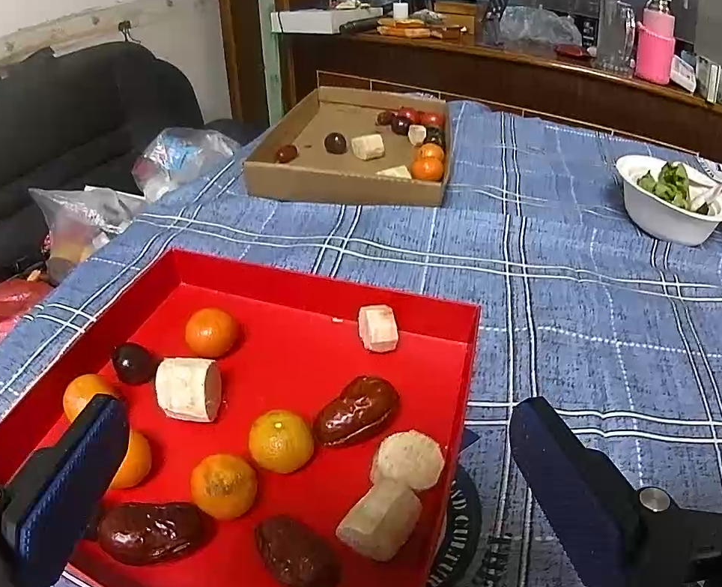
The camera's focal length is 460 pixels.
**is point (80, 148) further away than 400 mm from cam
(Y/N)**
Y

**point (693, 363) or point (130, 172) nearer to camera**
Point (693, 363)

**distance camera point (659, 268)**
Approximately 366 mm

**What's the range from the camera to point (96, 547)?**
Approximately 175 mm

